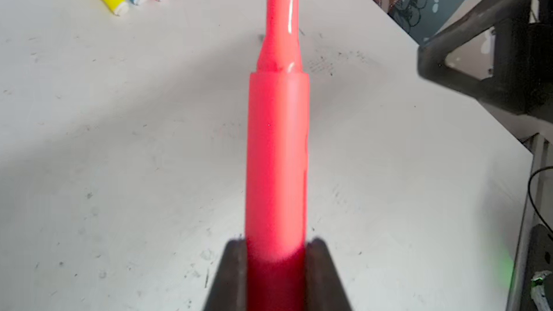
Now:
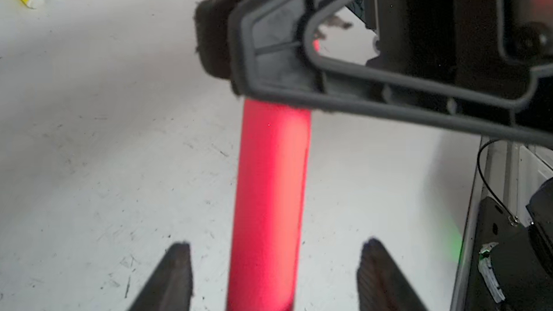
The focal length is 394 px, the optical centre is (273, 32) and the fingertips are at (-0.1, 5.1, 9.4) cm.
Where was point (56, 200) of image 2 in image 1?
[145, 193]
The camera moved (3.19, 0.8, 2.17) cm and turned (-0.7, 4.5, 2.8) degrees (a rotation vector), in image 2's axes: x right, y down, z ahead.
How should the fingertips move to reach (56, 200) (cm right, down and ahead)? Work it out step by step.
In image 1: (145, 193)
Lens distortion: small
With the camera's turn undone = (145, 193) rotated by (0.7, -4.5, -2.8) degrees = (119, 199)
Disparity in x = 119 − 56 = 63 px
Pixels from centre = 119 − 273 = -154 px
Depth = (focal length × move right − pixels from centre × move ahead) / disparity = (394 × 3.19 − (-154) × 2.17) / 63 = (1256.86 − (-334.18)) / 63 = 1591.04 / 63 = 25.3 cm
Right of the camera ≈ -14.0 cm
Down from the camera ≈ 10.1 cm
From the fingertips = (right, down, depth) − fingertips = (-14.0, 10.1, 25.3) − (-0.1, 5.1, 9.4) = (-13.9, 5.0, 15.9) cm
Would closing now pinch that exact spot? no
